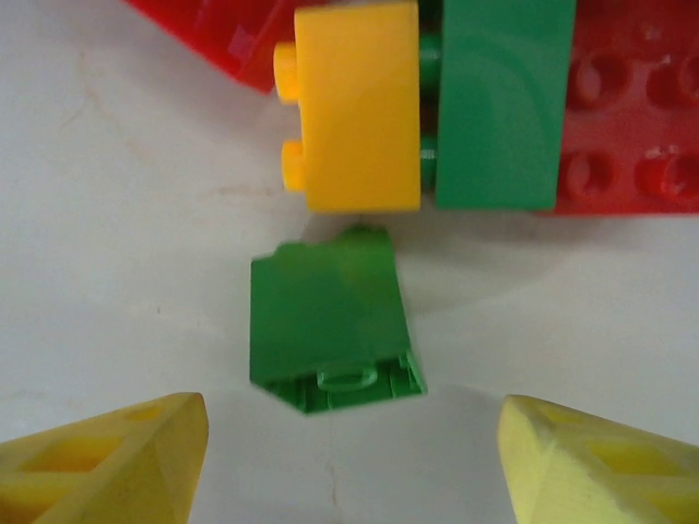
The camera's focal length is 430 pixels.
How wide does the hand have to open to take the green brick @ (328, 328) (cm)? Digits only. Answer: 3.1
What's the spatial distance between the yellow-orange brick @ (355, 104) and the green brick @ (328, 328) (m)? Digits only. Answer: 0.039
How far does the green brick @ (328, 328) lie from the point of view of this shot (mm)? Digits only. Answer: 80
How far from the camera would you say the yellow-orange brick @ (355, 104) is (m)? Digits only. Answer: 0.067
